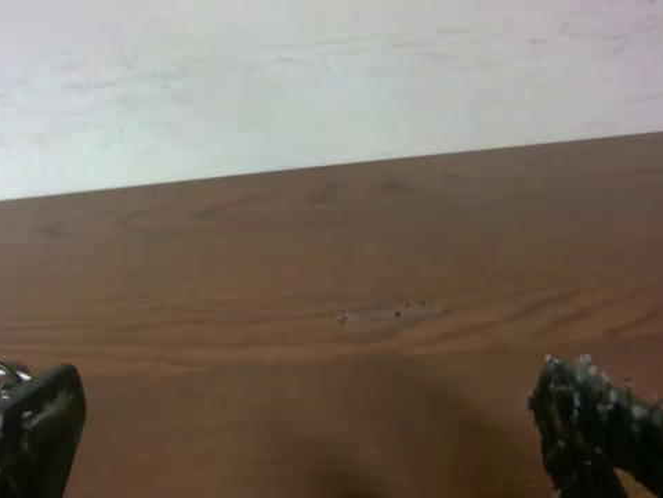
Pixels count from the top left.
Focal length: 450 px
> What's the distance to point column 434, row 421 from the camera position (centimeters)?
Point column 434, row 421 sits about 27.4 cm away.
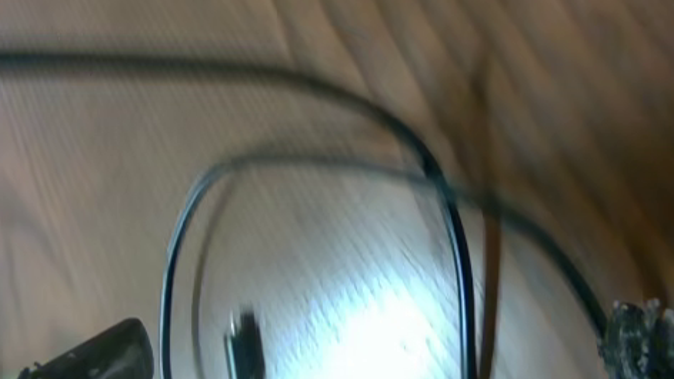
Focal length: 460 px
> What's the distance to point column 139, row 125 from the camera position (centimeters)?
Point column 139, row 125 sits about 22.0 cm away.
